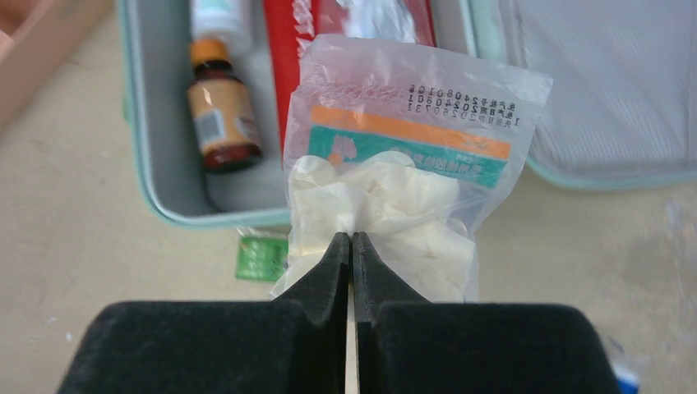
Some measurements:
depth check: the spot at pixel (359, 204) vs the spot at pixel (653, 155), which is farther Answer: The spot at pixel (653, 155).
Depth estimate for the spot at pixel (191, 240), please. Use inches. Answer: 11.9 inches.
the depth at the spot at pixel (53, 299) (inches)? Answer: 12.0 inches.
Would the spot at pixel (317, 208) be more than 3 inches from the camera in this shot? Answer: Yep.
what is distance of the spot at pixel (554, 210) to the camera
Use inches. Answer: 11.4 inches.
Distance of the spot at pixel (106, 245) from camera < 29 inches? Answer: Yep.
